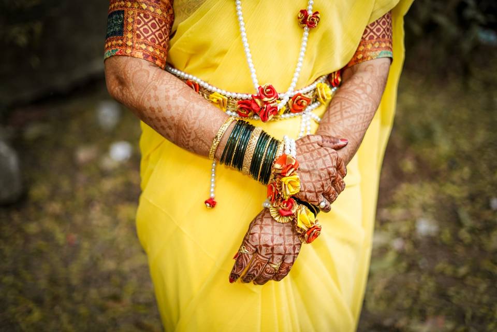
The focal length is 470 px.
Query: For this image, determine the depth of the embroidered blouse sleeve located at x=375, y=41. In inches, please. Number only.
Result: 27.4
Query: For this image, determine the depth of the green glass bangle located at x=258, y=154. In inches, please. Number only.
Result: 24.5
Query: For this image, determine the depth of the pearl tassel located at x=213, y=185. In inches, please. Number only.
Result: 26.9
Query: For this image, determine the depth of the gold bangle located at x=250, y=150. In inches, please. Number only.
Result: 24.5
